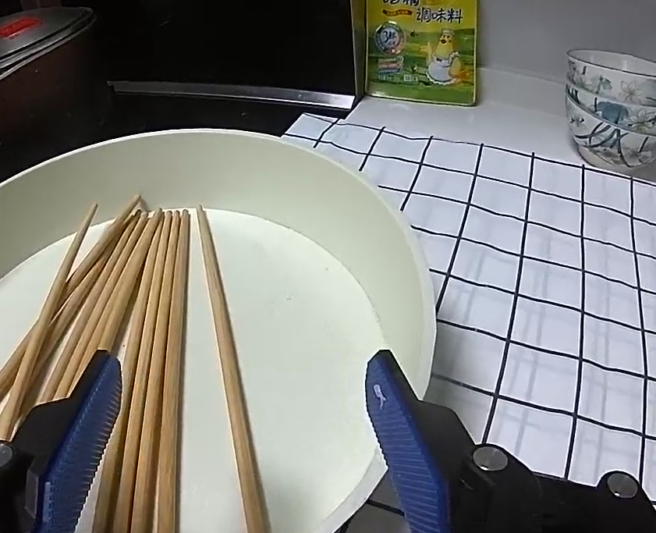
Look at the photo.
Prompt: Need depth of the point at (593, 260) from the camera. Tell me briefly.
Response: Roughly 31.0 cm from the viewpoint.

Prompt: In this image, is the point at (460, 129) over 20 cm away from the camera? (Y/N)
Response: Y

Prompt: Quick one: the point at (456, 52) or the point at (196, 141), which is farther out from the camera? Answer in a sentence.
Response: The point at (456, 52) sits farther back.

Prompt: What is the distance between the point at (67, 23) and the point at (460, 129), measured point to point? Tell me briefly.
Response: ~37.4 cm

Prompt: Tell me if the point at (7, 99) is beyond 44 cm from the camera. (Y/N)
Response: N

Prompt: How far is the point at (196, 141) to the point at (456, 52)? Tell me briefly.
Response: Estimated: 32.7 cm.

